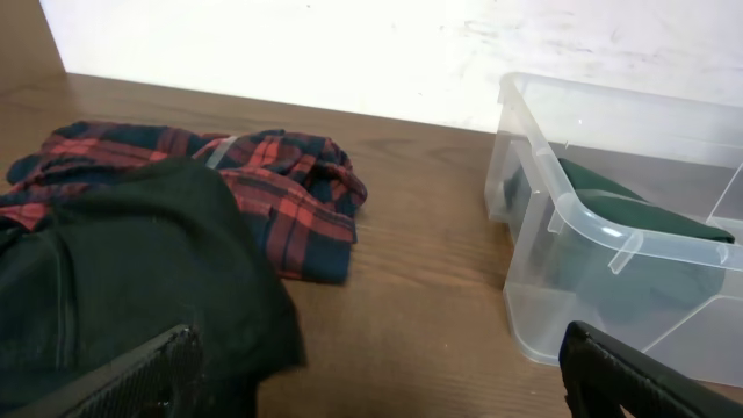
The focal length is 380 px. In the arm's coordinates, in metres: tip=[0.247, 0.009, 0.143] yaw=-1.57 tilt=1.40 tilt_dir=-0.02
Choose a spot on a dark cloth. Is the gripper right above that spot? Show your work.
Dark cloth: at (295, 186)
Spot straight below the gripper: below the image
Offset right in the image ≈ -0.054 m
Offset up in the image ≈ 0.206 m
Image right, in the arm's axes = (cos(yaw), sin(yaw)) = (cos(-1.57), sin(-1.57)) = (0.001, -1.000)
Image up, in the arm's axes = (-sin(yaw), cos(yaw)) = (1.000, 0.001)
Move = offset right × image right + offset up × image up = -0.054 × (0.001, -1.000) + 0.206 × (1.000, 0.001) = (0.206, 0.054) m
New position = tip + move = (0.247, 0.009) + (0.206, 0.054) = (0.453, 0.063) m
Distance to move = √(0.206² + 0.054²) = 0.213 m
Lined up (within 0.02 m)? 0.213 ≥ 0.02, so no
